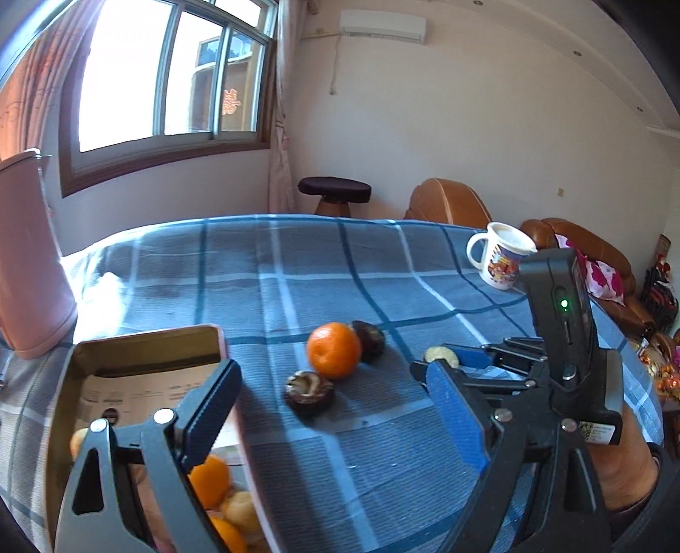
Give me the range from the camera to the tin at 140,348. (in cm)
17 centimeters
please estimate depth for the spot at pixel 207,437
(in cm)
7 centimeters
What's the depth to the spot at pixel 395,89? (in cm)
177 centimeters
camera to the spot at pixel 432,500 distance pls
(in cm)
13 centimeters
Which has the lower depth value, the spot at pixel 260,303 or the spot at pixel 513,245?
the spot at pixel 260,303
